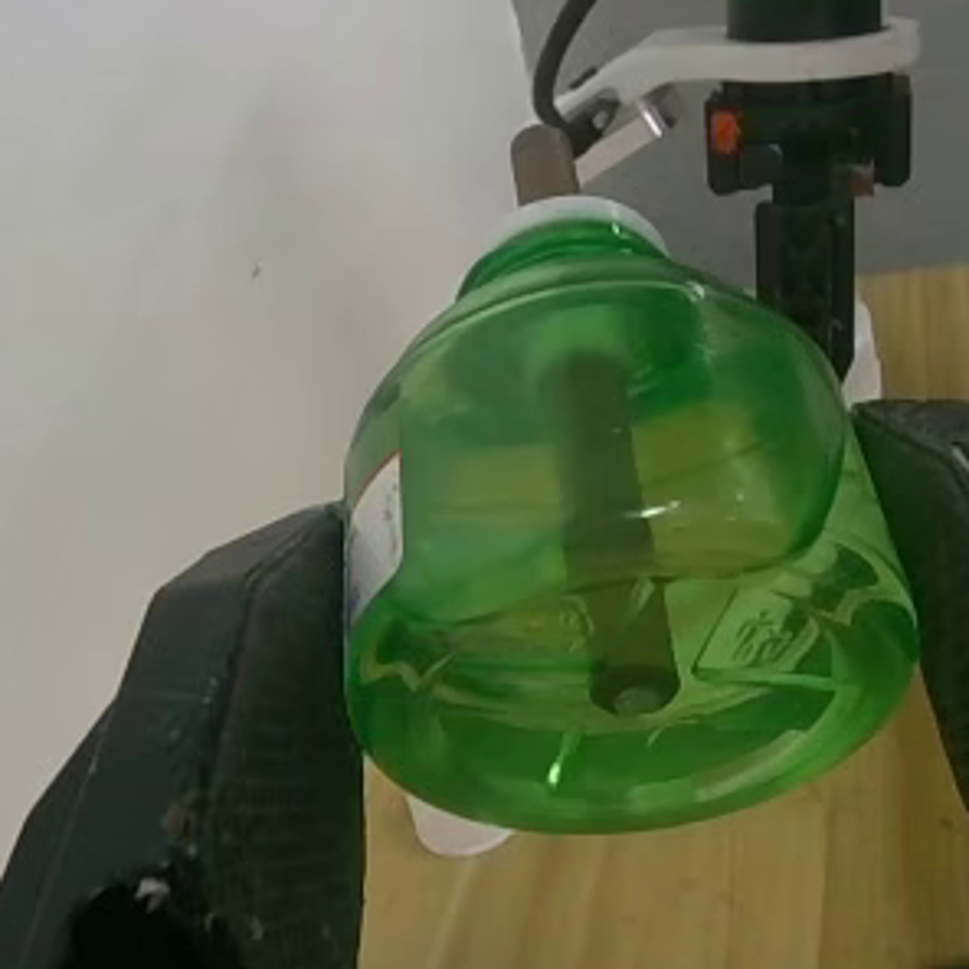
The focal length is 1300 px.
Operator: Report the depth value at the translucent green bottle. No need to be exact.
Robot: about 9cm
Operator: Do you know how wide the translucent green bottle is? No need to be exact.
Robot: about 4cm
